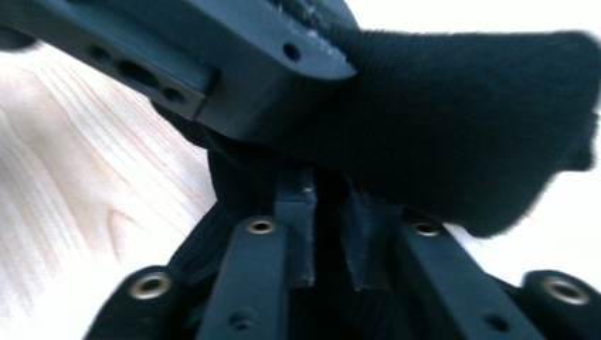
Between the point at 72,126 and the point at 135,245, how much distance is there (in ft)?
0.245

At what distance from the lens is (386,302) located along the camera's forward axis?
3.49 inches

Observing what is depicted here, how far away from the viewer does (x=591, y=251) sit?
0.109 meters

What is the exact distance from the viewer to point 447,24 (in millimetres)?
176

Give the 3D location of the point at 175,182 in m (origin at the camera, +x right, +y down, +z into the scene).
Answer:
(-0.052, 0.005, 0.129)

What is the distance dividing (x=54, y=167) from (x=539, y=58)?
0.171m

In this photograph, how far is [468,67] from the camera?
5.5 centimetres

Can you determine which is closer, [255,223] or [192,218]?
[255,223]

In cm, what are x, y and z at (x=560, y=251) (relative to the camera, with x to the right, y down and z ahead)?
(9.4, 2.9, 10.9)

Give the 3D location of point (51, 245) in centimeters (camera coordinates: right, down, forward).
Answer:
(-9.5, 2.9, 11.7)

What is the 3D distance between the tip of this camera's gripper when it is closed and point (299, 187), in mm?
34

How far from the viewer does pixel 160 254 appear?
0.372ft

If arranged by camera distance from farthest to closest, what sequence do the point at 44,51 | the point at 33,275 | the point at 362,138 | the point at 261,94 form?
the point at 44,51 → the point at 33,275 → the point at 362,138 → the point at 261,94

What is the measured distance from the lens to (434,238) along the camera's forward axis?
0.067m

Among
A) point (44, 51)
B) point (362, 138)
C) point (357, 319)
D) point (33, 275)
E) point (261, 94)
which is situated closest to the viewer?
point (261, 94)

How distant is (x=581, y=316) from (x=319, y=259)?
0.202ft

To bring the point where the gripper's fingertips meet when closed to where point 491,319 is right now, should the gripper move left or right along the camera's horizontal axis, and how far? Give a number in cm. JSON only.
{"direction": "right", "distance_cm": 2.0}

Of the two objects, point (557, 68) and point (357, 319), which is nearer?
point (557, 68)

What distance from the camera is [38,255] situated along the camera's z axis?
0.376 feet

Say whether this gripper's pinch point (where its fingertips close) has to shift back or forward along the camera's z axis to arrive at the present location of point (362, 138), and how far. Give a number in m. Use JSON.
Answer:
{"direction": "back", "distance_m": 0.046}

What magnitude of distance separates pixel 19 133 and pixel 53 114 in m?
0.017

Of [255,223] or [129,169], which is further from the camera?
[129,169]

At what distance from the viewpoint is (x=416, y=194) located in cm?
7.2

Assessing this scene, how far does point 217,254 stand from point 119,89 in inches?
4.42

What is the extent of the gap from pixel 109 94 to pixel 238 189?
0.355ft

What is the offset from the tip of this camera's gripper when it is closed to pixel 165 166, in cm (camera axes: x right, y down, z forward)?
(-6.7, -1.0, 2.1)

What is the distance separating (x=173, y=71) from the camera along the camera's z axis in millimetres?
42
